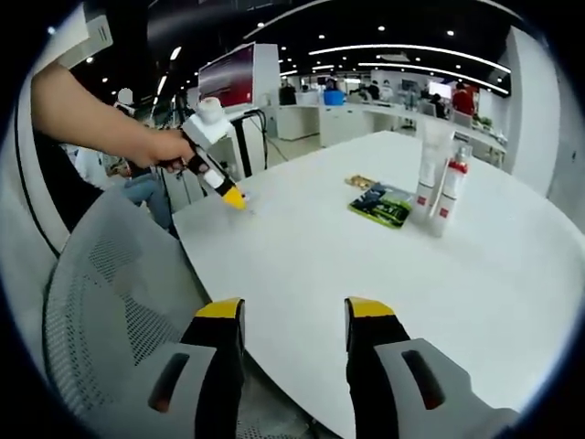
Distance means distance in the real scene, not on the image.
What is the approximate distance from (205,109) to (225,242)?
0.738 ft

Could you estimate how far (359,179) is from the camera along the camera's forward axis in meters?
0.467

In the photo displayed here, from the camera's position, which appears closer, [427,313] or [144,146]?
[427,313]

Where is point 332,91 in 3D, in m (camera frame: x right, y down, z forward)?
(0.600, -1.961, 2.567)

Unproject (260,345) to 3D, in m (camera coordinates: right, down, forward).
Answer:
(-0.038, 0.142, 0.176)

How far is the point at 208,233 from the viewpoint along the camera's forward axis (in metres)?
0.345

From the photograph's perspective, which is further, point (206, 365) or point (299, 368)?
point (299, 368)

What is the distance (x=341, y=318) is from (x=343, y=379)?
7.4 centimetres

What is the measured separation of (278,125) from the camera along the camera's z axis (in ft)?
11.761

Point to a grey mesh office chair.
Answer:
(110, 302)

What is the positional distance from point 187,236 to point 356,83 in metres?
5.962

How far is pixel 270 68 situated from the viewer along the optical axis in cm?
350.9

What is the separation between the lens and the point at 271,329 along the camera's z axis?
192mm

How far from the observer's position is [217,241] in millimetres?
325

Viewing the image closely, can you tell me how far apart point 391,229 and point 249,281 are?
0.249 m

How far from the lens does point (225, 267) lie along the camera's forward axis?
27.5 centimetres

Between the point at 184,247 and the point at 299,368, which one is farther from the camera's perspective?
the point at 184,247

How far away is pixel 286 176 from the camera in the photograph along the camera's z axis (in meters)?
0.522
